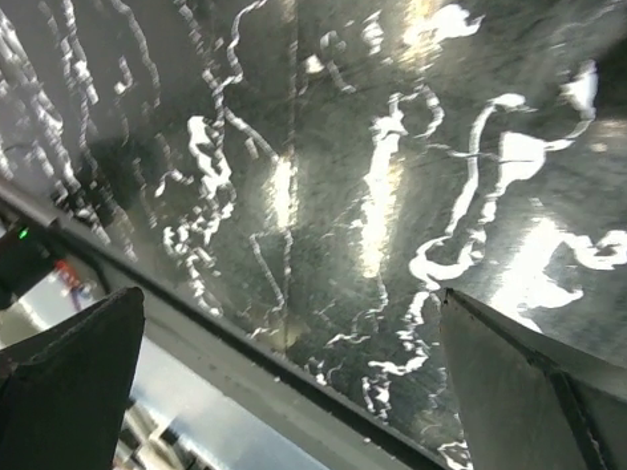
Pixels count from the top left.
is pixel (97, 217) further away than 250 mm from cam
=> Yes
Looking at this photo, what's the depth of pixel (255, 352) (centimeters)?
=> 42.5 cm
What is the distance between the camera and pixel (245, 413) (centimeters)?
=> 54.6 cm
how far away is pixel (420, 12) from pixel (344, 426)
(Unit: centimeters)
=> 33.7 cm
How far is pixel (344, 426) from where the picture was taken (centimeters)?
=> 41.3 cm
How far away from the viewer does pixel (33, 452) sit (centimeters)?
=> 8.6 cm
